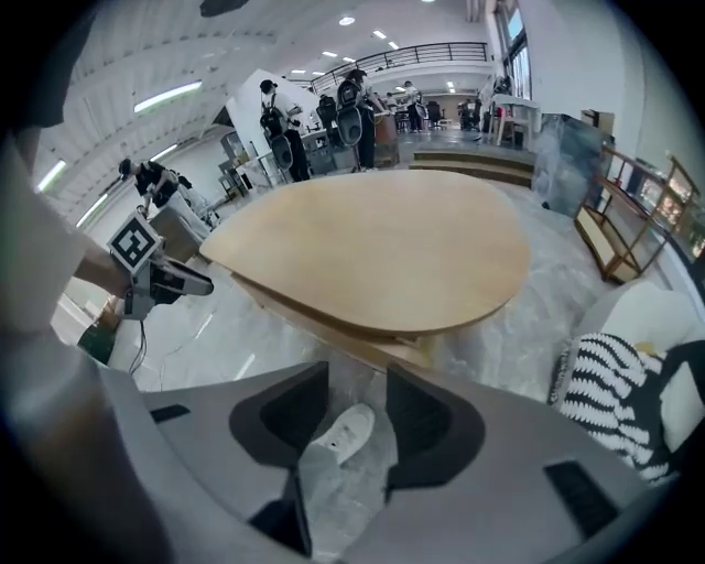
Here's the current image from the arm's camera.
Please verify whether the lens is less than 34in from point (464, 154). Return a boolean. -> false
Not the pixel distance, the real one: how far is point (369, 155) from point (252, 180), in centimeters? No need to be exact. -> 309cm
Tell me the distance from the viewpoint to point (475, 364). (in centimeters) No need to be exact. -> 44cm
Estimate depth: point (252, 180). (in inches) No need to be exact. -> 126in
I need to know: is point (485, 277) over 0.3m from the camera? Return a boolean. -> false
